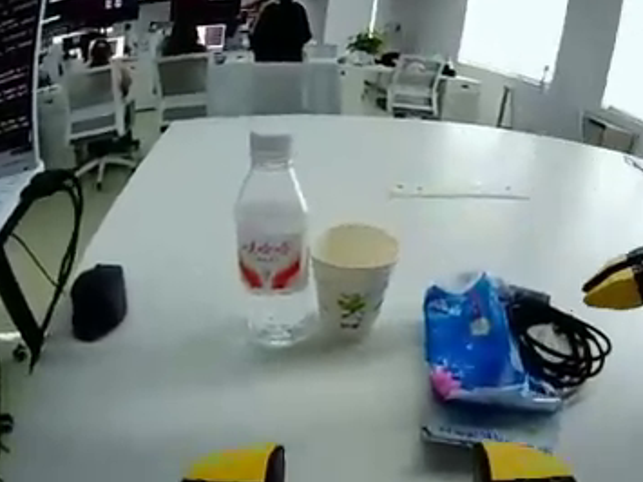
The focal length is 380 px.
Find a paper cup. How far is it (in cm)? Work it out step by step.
Pixel: (354, 256)
Opposite edges: (355, 225), (355, 337)
Span in the image = 337 − 225 = 112 px
Real span ≈ 9.6 cm
Depth = focal length × real span ÷ span in the image = 380 × 9.6 ÷ 112 = 32.6 cm
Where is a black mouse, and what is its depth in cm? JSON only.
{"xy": [100, 287], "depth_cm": 29.4}
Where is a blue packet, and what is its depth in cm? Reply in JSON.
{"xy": [470, 347], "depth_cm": 30.6}
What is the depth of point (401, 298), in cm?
38.6
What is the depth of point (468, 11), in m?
3.825
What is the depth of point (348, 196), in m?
0.577
